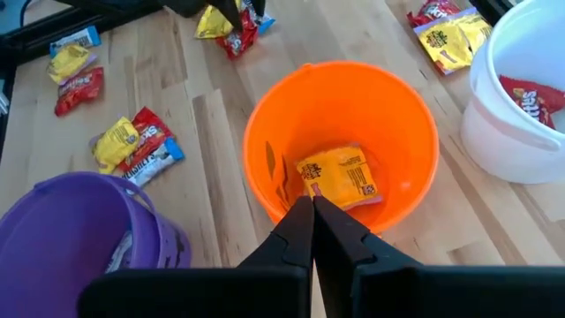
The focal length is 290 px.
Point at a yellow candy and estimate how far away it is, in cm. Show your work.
Pixel: (116, 144)
Edge pixels: (98, 161), (133, 127)
Apparent size = √((133 - 98)² + (161 - 127)²) = 49 px
True size ≈ 6.4 cm
Distance = focal length × true size / apparent size = 290 × 6.4 / 49 = 37.9 cm
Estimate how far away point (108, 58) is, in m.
0.48
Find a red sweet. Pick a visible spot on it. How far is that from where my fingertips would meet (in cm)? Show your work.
Where the fingertips would meet: at (315, 207), depth ≈ 10.9 cm
Red sweet: at (79, 91), depth ≈ 44.1 cm
Forward = object depth - fingertip depth = 44.1 - 10.9 = 33.2 cm
Right of the fingertips ≈ -33.4 cm
Down from the fingertips ≈ -12.3 cm
Distance = √(forward² + right² + down²) = √(33.2² + (-33.4)² + (-12.3)²) = 48.7 cm
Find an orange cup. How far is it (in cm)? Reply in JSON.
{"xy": [340, 104], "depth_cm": 28.0}
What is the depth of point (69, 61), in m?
0.47
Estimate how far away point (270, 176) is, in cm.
26.9
